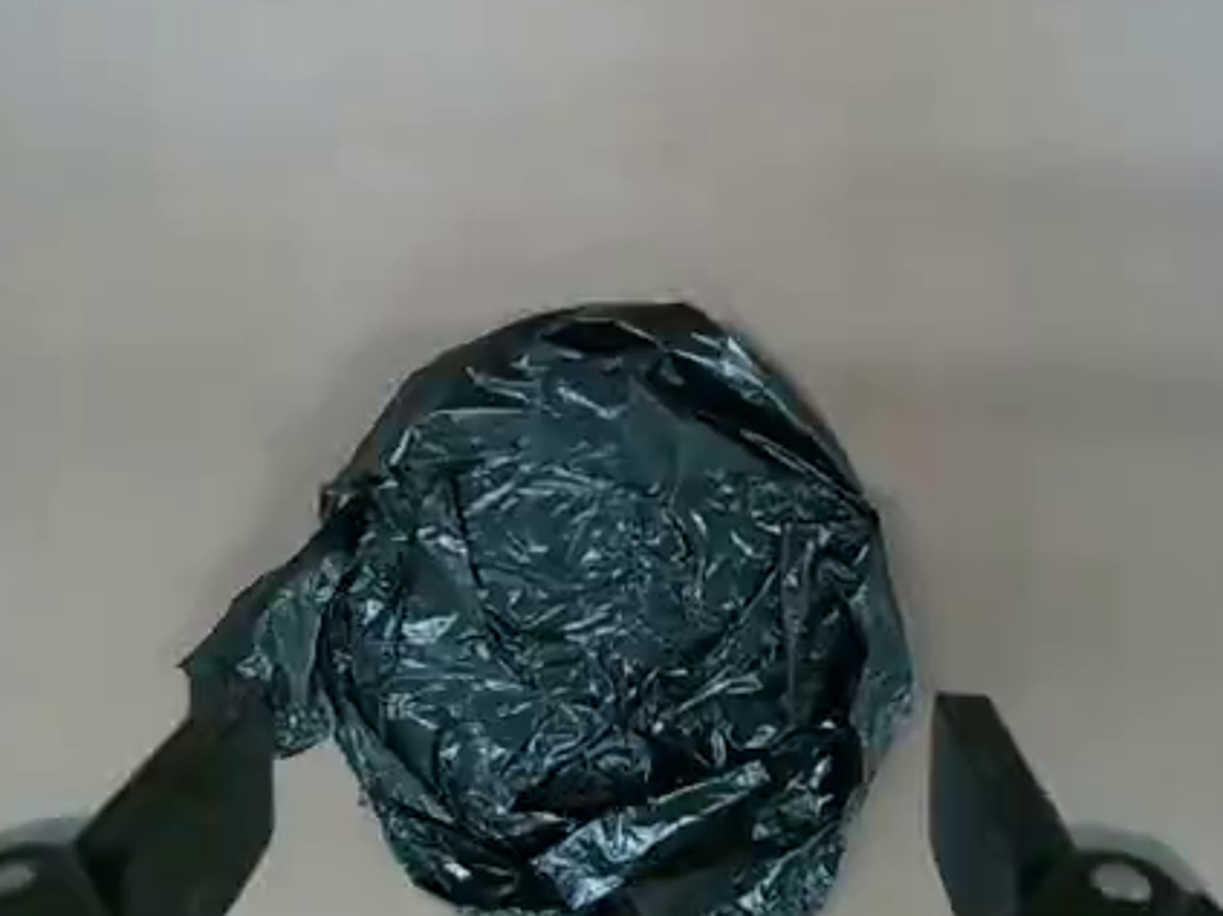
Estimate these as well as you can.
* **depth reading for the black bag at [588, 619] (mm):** 619
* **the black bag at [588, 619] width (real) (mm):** 319
